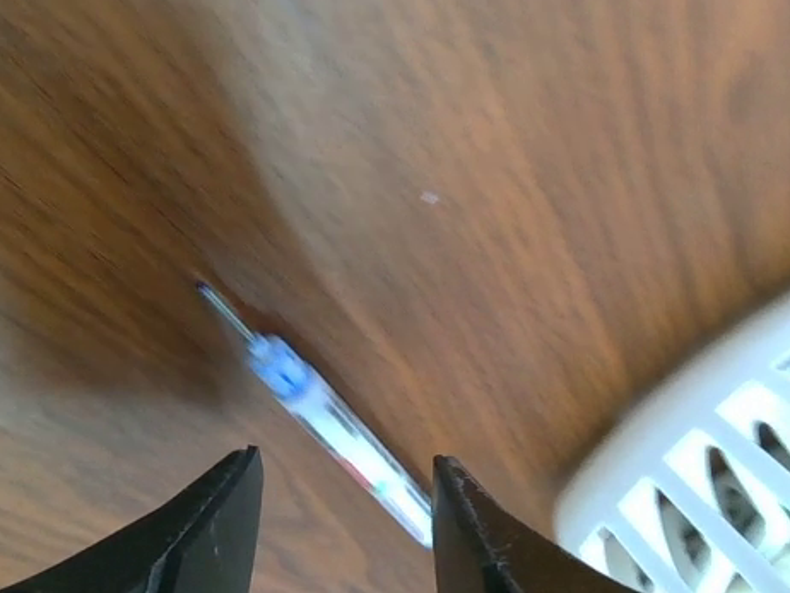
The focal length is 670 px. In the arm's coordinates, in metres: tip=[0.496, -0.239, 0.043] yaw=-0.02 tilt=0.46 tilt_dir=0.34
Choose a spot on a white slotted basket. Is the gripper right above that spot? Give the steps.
White slotted basket: pixel (758, 481)
Going straight down, the gripper lands at: (320, 429)
Offset right in the picture ≈ 0.121 m
Offset up in the picture ≈ -0.038 m
Picture right, in the arm's axes = (cos(yaw), sin(yaw)) = (cos(-0.02), sin(-0.02)) = (1.000, -0.020)
Picture up, in the arm's axes = (-sin(yaw), cos(yaw)) = (0.020, 1.000)
Move = offset right · picture right + offset up · picture up = 0.121 · (1.000, -0.020) + (-0.038) · (0.020, 1.000) = (0.120, -0.040) m
Goal = tip + move = (0.496, -0.239) + (0.120, -0.040) = (0.616, -0.279) m
Length of the move = √(0.120² + (-0.040)²) = 0.126 m
Lined up (within 0.02 m)? 0.126 ≥ 0.02, so no
